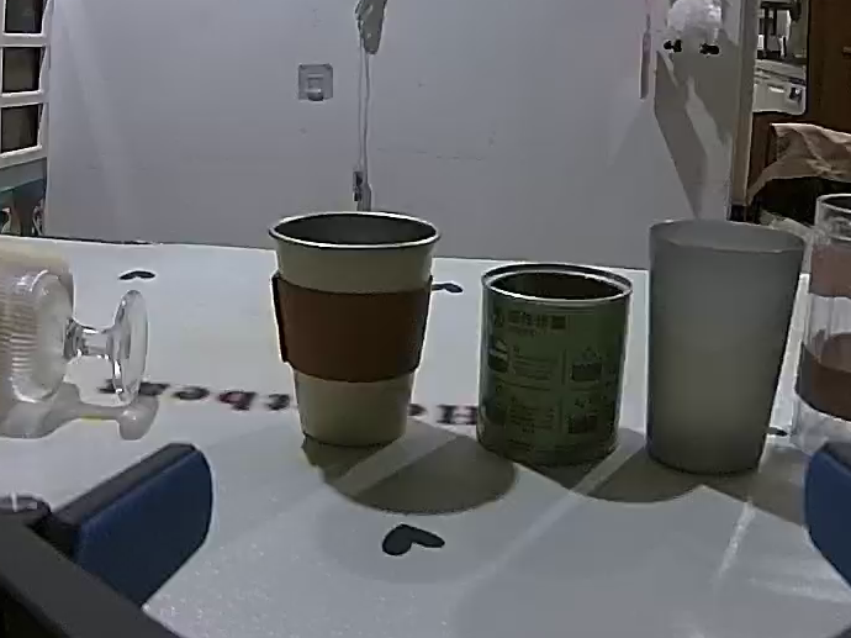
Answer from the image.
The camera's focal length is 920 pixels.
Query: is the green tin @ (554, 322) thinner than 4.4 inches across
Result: Yes.
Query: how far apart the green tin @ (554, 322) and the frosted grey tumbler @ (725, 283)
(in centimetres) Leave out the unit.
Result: 7.9
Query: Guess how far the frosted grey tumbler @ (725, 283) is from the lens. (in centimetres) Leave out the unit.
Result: 40.1
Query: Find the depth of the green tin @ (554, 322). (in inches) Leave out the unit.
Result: 16.4
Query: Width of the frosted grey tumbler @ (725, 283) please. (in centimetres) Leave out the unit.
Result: 6.4
